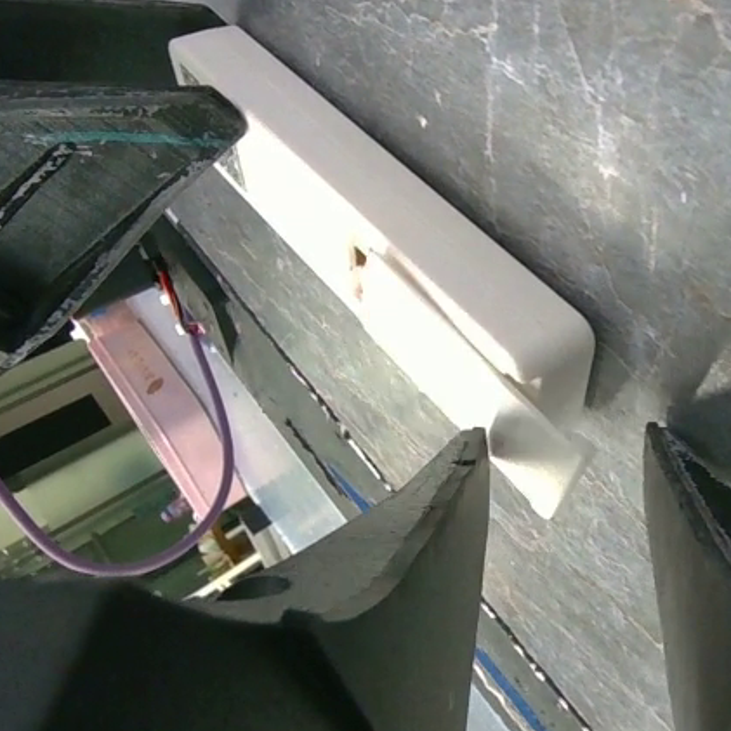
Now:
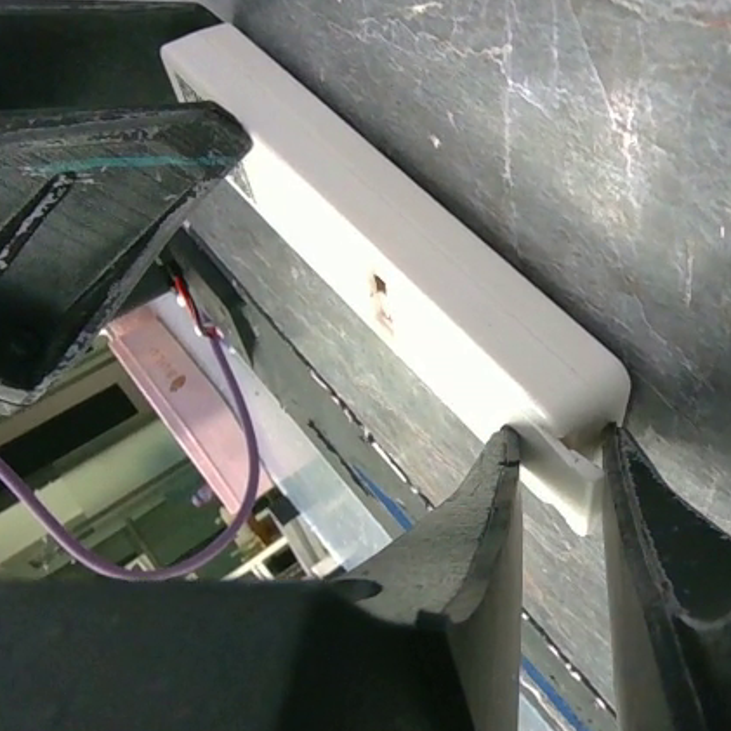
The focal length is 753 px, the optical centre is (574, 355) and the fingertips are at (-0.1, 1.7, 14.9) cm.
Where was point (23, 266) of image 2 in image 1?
[16, 232]
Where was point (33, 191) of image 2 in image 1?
[33, 159]
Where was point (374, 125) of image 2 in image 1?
[364, 108]
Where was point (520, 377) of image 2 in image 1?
[493, 332]
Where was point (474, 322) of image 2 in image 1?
[451, 290]
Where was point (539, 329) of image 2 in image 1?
[512, 299]
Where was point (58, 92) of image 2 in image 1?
[65, 73]
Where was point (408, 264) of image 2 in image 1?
[391, 235]
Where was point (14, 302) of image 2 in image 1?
[4, 267]
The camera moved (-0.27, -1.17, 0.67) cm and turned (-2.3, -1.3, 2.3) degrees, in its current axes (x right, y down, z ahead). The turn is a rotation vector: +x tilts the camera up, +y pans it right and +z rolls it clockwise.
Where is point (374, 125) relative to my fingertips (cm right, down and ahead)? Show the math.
Same point in image 1: (364, 108)
Lens distortion: small
Corrected for the turn = (364, 108) rotated by (2.3, 1.3, -2.3) degrees = (369, 84)
Parallax in y = 84 - 125 = -41 px
Pixels from centre = 84 - 355 = -271 px
Depth = (focal length * move down - pixels from centre * move ahead) / parallax = (753 * (-1.17) - (-271) * 0.67) / (-41) = (-881.01 - (-181.57)) / (-41) = -699.44 / (-41) = 17.1 cm
Right of the camera = (x - centre x) * depth / focal length = (374 - 574) * 17.1 / 753 = -4.5 cm
Down from the camera = (y - centre y) * depth / focal length = (125 - 355) * 17.1 / 753 = -5.2 cm
From the fingertips = (right, down, depth) - fingertips = (-4.5, -5.2, 17.1) - (-0.1, 1.7, 14.9) = (-4.4, -6.9, 2.2) cm
If I closed now, would that point be between the fingertips? no
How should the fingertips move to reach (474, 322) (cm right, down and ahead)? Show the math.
Same point in image 1: (451, 290)
Lens distortion: small
Corrected for the turn = (451, 290) rotated by (2.3, 1.3, -2.3) degrees = (465, 264)
Parallax in y = 264 - 322 = -58 px
Pixels from centre = 264 - 355 = -91 px
Depth = (focal length * move down - pixels from centre * move ahead) / parallax = (753 * (-1.17) - (-91) * 0.67) / (-58) = (-881.01 - (-60.97)) / (-58) = -820.04 / (-58) = 14.1 cm
Right of the camera = (x - centre x) * depth / focal length = (474 - 574) * 14.1 / 753 = -1.9 cm
Down from the camera = (y - centre y) * depth / focal length = (322 - 355) * 14.1 / 753 = -0.6 cm
From the fingertips = (right, down, depth) - fingertips = (-1.9, -0.6, 14.1) - (-0.1, 1.7, 14.9) = (-1.8, -2.3, -0.8) cm
If I closed now, would that point be between the fingertips? no
